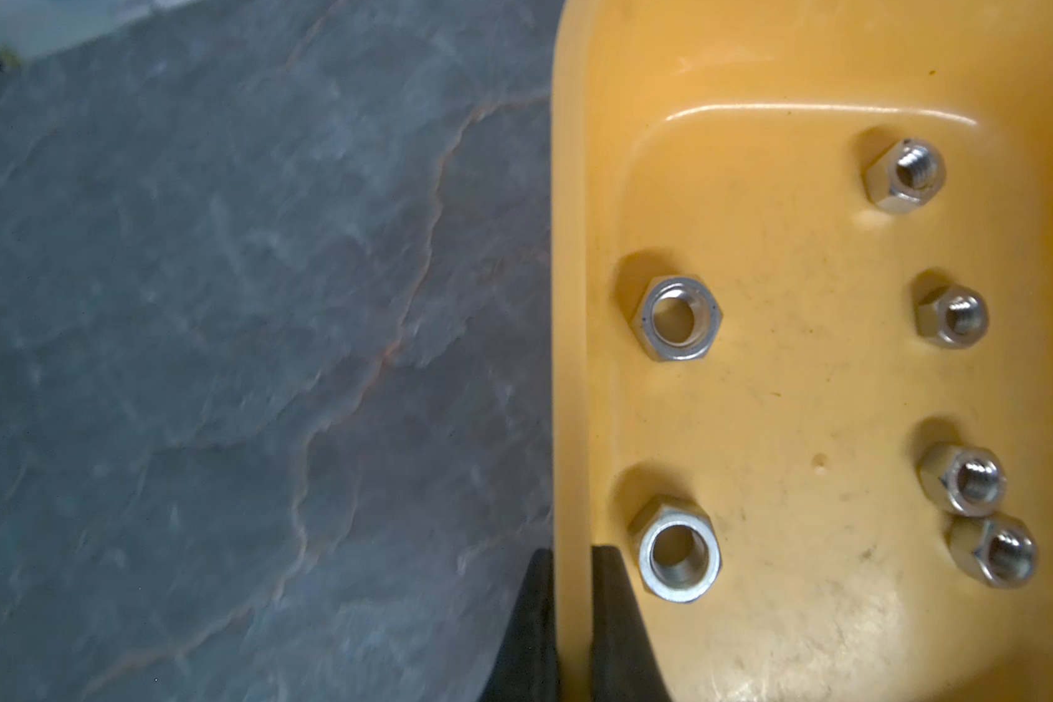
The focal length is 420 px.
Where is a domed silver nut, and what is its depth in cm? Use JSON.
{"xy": [675, 543], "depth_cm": 12.2}
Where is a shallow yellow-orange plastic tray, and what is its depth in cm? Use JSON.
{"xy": [733, 89], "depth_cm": 13.3}
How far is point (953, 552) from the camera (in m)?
0.129
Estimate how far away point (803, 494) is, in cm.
12.8
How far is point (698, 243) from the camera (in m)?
0.133
